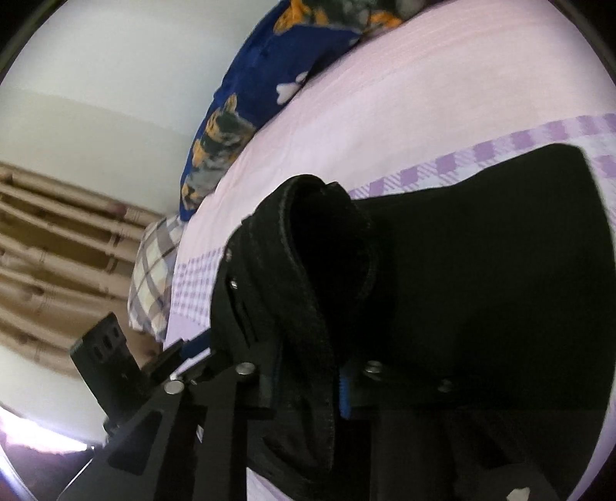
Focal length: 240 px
The image puts the surface at (416, 378) at a depth of 7.1 centimeters.
The camera sees the surface at (359, 379) at a depth of 7.3 centimeters.
The Euclidean distance from the surface at (148, 216) to the surface at (191, 232) measures 68.8 centimeters.
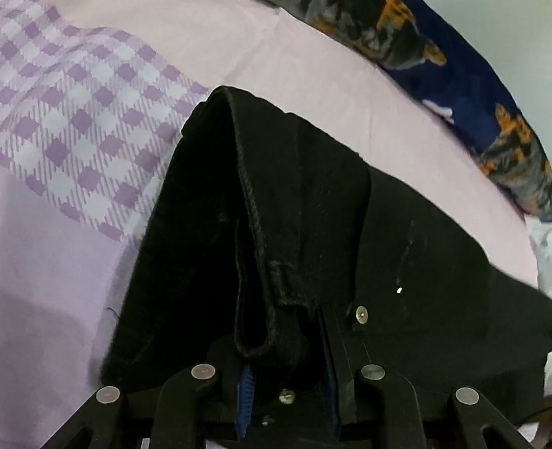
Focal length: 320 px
The image puts the surface at (20, 268) at a depth of 10.9 centimeters.
The camera sees the surface at (40, 115) at a depth of 13.4 centimeters.
The Euclidean distance from the surface at (197, 448) to the surface at (135, 102) measures 19.0 centimeters.
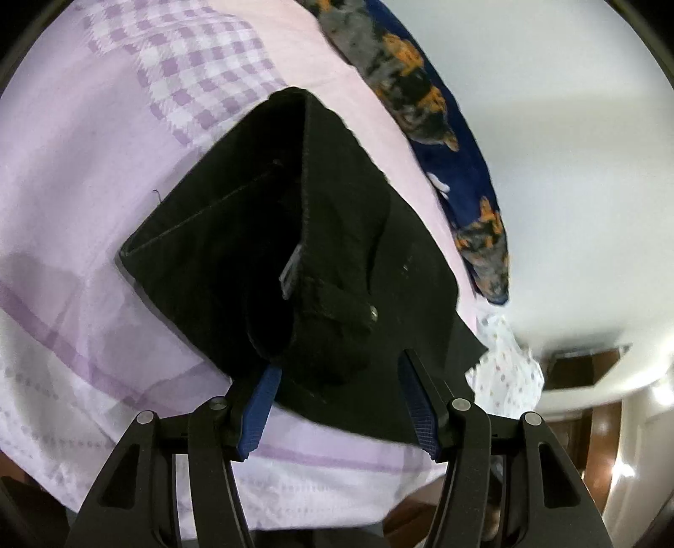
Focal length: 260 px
The image puts the surface at (213, 196) at a depth of 10.8 centimeters.
The camera sees the surface at (496, 290) at a depth of 69.4 centimeters.
The Euclidean distance from the surface at (496, 290) to the surface at (336, 273) measures 75.7 centimeters.
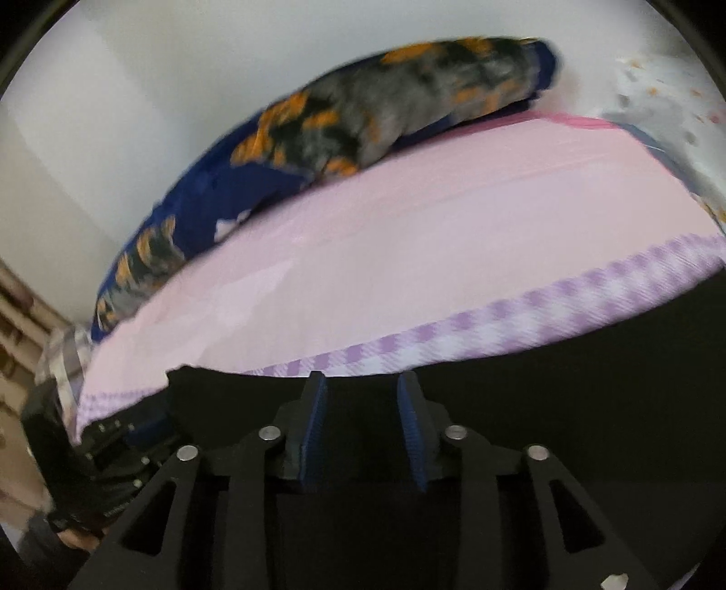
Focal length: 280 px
The image puts the surface at (525, 262) at a depth of 16.6 centimeters.
The camera sees the surface at (314, 232) at a depth of 28.8 centimeters.
The Euclidean distance from the surface at (314, 232) to the surface at (251, 176) measures 12.5 centimeters.
